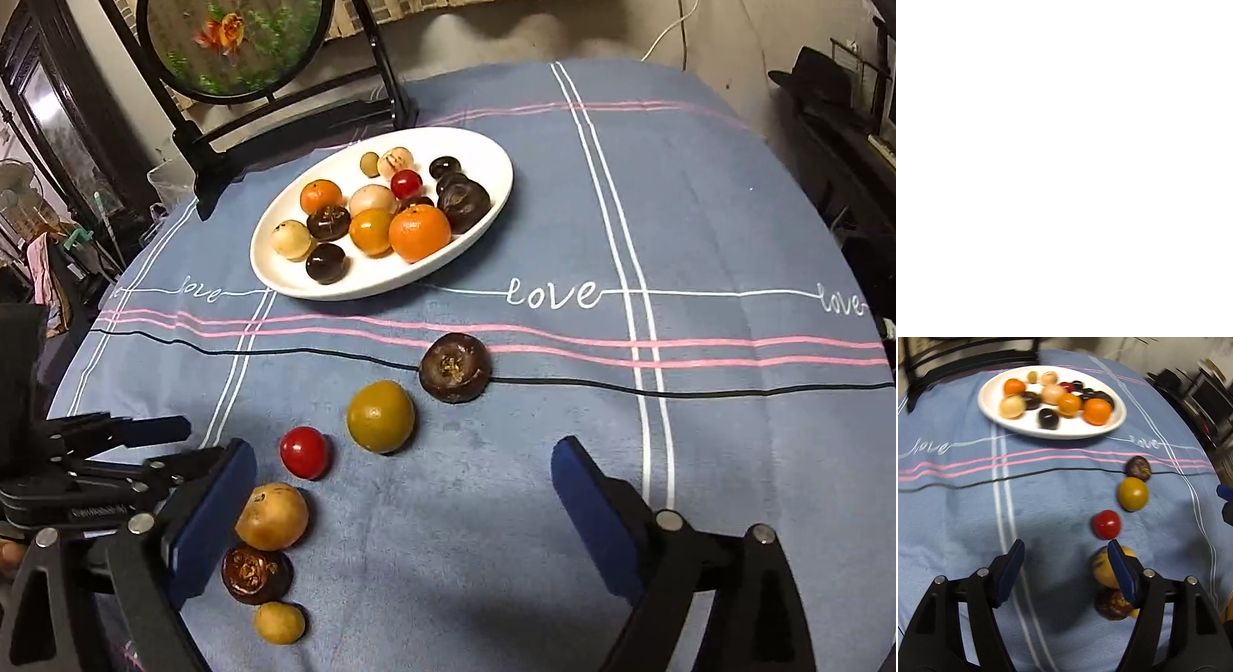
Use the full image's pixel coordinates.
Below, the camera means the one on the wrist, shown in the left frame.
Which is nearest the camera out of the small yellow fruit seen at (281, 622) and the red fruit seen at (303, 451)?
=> the small yellow fruit
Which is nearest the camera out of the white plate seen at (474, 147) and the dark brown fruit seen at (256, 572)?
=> the dark brown fruit
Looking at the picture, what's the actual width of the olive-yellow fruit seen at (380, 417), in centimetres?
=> 4.0 centimetres
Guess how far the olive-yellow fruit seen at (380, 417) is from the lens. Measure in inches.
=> 8.0 inches
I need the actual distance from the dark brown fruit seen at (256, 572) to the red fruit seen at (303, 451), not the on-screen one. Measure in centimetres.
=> 8.1 centimetres
